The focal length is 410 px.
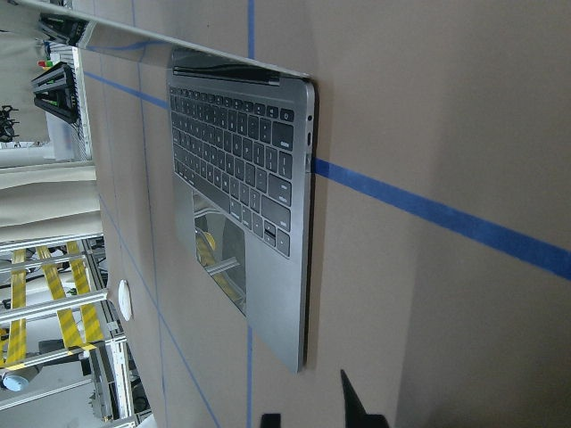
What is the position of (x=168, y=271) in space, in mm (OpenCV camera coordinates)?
(-189, 95, 661)

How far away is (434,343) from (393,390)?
49 mm

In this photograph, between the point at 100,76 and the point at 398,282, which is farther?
the point at 100,76

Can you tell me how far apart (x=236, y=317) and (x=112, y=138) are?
0.708 metres

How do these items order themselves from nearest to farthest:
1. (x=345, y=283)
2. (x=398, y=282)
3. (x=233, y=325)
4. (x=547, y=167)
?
(x=547, y=167) < (x=398, y=282) < (x=345, y=283) < (x=233, y=325)

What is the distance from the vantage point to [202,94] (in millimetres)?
384

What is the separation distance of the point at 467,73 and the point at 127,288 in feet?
3.576

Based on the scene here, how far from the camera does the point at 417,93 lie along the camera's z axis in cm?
18.4

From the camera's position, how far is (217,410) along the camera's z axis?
21.21 inches

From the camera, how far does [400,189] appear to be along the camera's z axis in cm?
20.2

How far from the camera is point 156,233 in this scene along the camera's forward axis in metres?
0.699

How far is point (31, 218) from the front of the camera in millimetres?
1768

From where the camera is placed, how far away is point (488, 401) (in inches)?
6.91

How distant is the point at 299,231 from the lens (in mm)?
272

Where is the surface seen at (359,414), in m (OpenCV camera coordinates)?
(0.028, 0.077, 0.158)

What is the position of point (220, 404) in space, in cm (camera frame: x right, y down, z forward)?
(-8.2, 24.2, 51.8)

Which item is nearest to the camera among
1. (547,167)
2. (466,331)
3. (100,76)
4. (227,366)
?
(547,167)

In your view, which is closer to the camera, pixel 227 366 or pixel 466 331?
pixel 466 331

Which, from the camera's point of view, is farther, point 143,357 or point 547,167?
point 143,357

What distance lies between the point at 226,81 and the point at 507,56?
0.775 ft

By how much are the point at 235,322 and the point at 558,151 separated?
35.0cm

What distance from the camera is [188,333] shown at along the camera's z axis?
605 millimetres

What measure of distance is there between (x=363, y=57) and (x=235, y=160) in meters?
0.159
